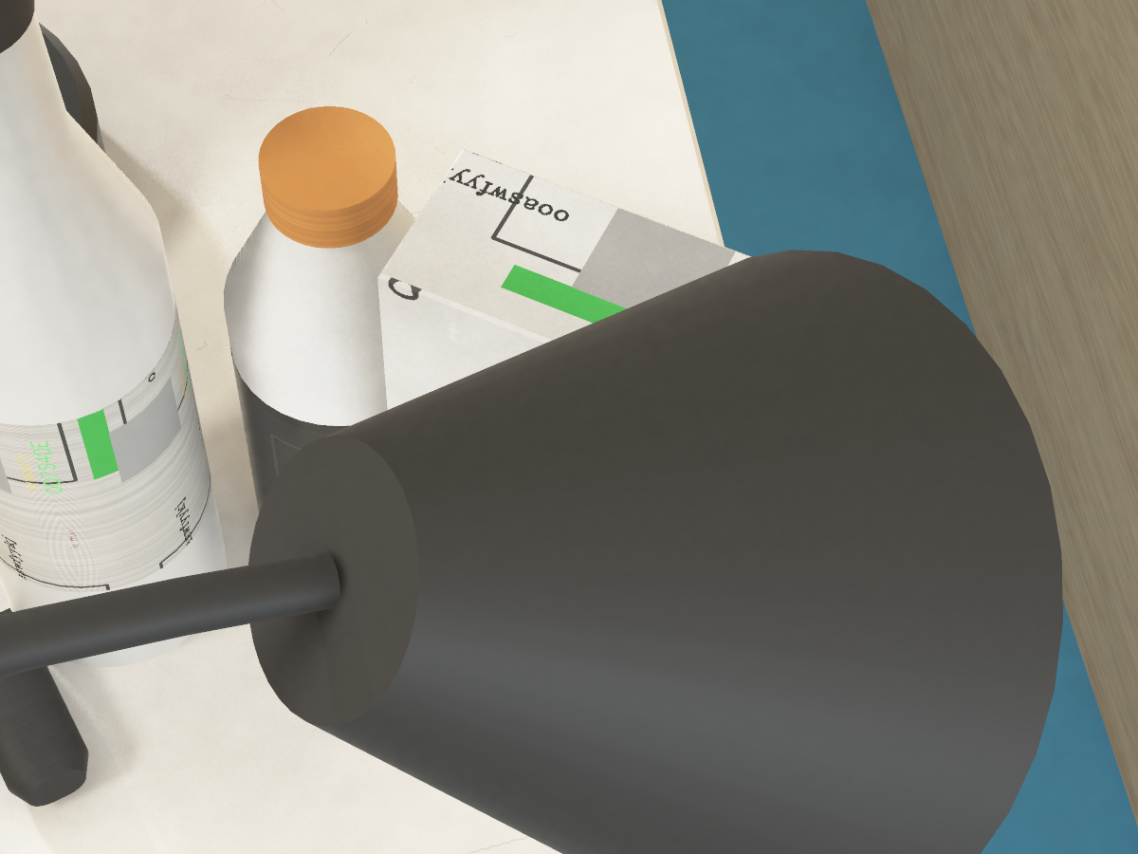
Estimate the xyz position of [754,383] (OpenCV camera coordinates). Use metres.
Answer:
(0.027, -0.006, 0.316)

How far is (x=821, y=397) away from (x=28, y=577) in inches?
11.49

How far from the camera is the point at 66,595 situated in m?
0.551

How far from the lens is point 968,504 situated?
12.41 inches

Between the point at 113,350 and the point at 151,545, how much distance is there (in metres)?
0.080

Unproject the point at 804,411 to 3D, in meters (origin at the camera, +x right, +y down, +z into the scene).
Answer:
(0.034, -0.002, 0.314)

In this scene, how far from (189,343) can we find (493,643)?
372 millimetres

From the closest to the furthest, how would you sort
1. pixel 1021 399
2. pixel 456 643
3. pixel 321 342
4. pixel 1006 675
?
1. pixel 456 643
2. pixel 1006 675
3. pixel 321 342
4. pixel 1021 399

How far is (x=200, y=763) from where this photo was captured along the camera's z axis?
0.567 meters

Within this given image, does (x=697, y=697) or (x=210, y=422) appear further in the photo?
(x=210, y=422)

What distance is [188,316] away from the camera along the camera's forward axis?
2.127ft

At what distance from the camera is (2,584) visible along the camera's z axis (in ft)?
1.908

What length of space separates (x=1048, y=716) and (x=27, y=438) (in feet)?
3.207

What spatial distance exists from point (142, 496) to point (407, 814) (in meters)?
0.109

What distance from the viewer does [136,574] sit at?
1.800 ft

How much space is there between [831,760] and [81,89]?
1.364 ft

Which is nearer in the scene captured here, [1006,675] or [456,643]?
[456,643]

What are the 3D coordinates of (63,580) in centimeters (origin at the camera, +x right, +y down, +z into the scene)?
(-12.6, 3.8, 54.4)

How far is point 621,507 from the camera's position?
29.7cm

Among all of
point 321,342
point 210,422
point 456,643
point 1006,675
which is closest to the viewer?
point 456,643

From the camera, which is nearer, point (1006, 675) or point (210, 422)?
point (1006, 675)

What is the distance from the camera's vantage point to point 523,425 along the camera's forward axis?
302 millimetres

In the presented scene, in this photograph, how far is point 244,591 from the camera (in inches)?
11.42
